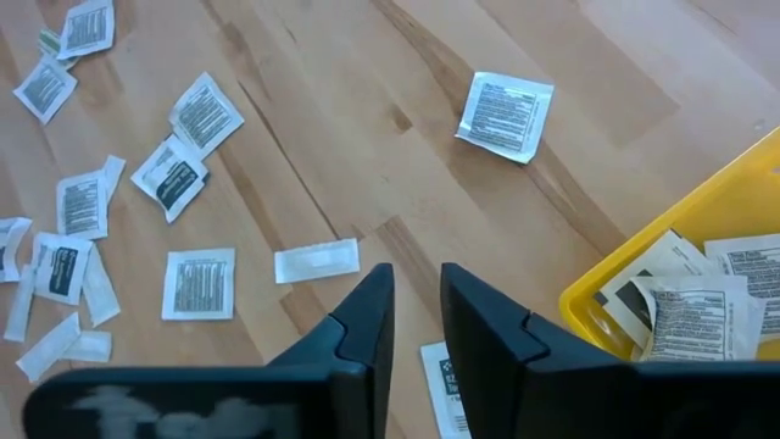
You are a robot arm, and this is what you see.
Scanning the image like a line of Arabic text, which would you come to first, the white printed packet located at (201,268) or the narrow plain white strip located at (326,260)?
the narrow plain white strip
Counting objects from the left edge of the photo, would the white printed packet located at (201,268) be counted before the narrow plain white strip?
yes
